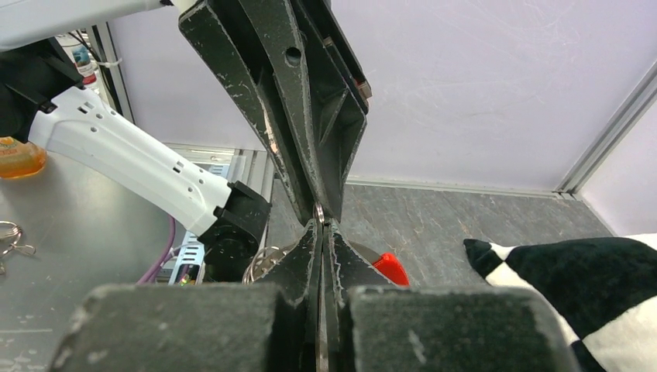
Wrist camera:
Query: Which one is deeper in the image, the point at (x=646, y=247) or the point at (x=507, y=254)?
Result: the point at (x=507, y=254)
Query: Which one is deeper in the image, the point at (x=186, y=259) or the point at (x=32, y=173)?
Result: the point at (x=32, y=173)
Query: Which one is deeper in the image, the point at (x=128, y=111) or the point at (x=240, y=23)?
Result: the point at (x=128, y=111)
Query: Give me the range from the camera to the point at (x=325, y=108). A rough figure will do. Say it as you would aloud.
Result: nineteen centimetres
